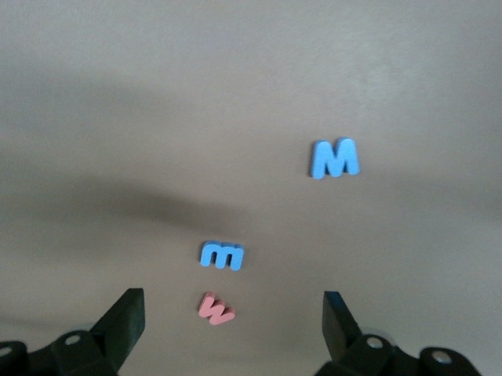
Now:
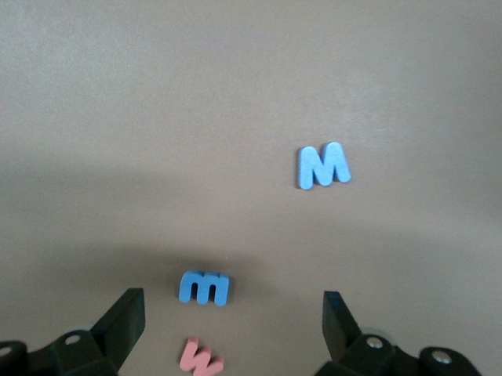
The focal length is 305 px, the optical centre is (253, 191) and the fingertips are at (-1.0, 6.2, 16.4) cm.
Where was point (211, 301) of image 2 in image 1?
[228, 266]
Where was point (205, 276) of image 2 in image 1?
[224, 247]
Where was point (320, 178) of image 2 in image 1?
[331, 170]
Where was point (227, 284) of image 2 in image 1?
[242, 254]
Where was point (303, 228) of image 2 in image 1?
[312, 212]
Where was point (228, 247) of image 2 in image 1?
[245, 223]
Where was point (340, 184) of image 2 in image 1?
[350, 176]
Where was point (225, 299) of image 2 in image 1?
[239, 265]
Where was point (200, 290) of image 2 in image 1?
[219, 257]
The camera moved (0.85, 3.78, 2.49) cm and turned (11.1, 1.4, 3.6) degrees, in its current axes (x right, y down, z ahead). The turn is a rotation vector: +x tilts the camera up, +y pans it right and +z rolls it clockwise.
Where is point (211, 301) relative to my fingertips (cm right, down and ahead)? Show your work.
Match in image 1: (228, 266)
Lens distortion: small
Without the rotation = (228, 266) rotated by (-11.1, -1.4, -3.6) degrees = (225, 335)
Disparity in y = 335 - 301 = 34 px
Pixels from centre = 335 - 191 = 144 px
Depth = (focal length * move down - pixels from centre * move ahead) / disparity = (305 * 3.78 - 144 * 2.49) / 34 = (1152.9 - 358.56) / 34 = 794.34 / 34 = 23.4 cm
Right of the camera = (x - centre x) * depth / focal length = (211 - 253) * 23.4 / 305 = -3.2 cm
Down from the camera = (y - centre y) * depth / focal length = (301 - 191) * 23.4 / 305 = 8.4 cm
Offset = (right, down, depth) - fingertips = (-3.2, 8.4, 23.4) - (-1.0, 6.2, 16.4) = (-2.2, 2.2, 7.0) cm
Would the fingertips close on that exact spot? no
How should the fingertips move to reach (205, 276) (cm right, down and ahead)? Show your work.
Match in image 1: (224, 247)
Lens distortion: small
Without the rotation = (224, 247) rotated by (-11.1, -1.4, -3.6) degrees = (220, 313)
Disparity in y = 313 - 276 = 37 px
Pixels from centre = 313 - 191 = 122 px
Depth = (focal length * move down - pixels from centre * move ahead) / disparity = (305 * 3.78 - 122 * 2.49) / 37 = (1152.9 - 303.78) / 37 = 849.12 / 37 = 22.9 cm
Right of the camera = (x - centre x) * depth / focal length = (205 - 253) * 22.9 / 305 = -3.6 cm
Down from the camera = (y - centre y) * depth / focal length = (276 - 191) * 22.9 / 305 = 6.4 cm
Offset = (right, down, depth) - fingertips = (-3.6, 6.4, 22.9) - (-1.0, 6.2, 16.4) = (-2.6, 0.2, 6.5) cm
Would the fingertips close on that exact spot? no
